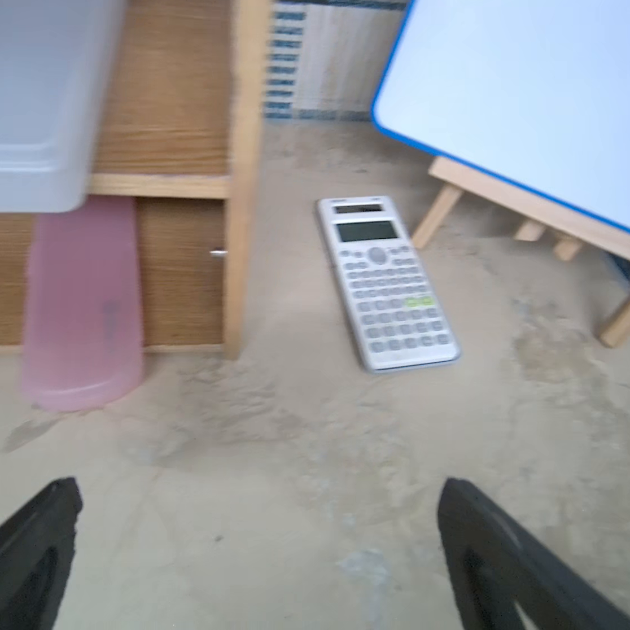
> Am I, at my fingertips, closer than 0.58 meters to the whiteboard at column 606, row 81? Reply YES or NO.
YES
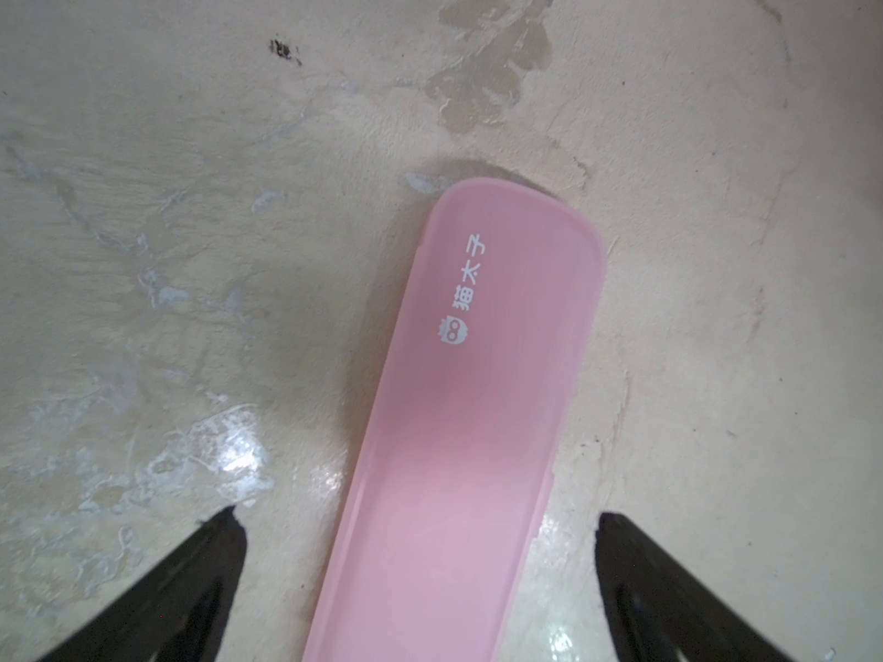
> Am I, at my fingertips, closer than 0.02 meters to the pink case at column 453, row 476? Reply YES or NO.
NO
